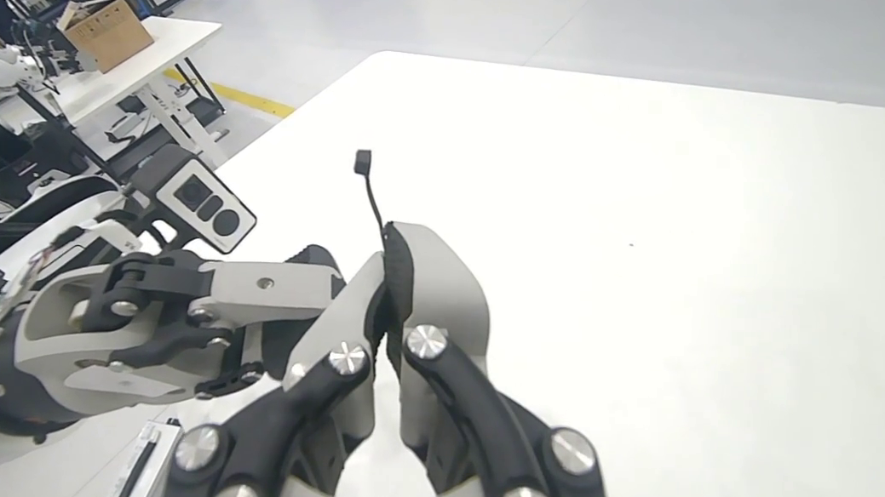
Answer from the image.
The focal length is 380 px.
(1) Compute the depth of the cardboard box at <103, 29> in camera coordinates. (Unit: feet)
Solution: Roughly 4 feet
(2) Is the cardboard box at <103, 29> small enough across to fit a 0.4 feet opening?
Solution: No
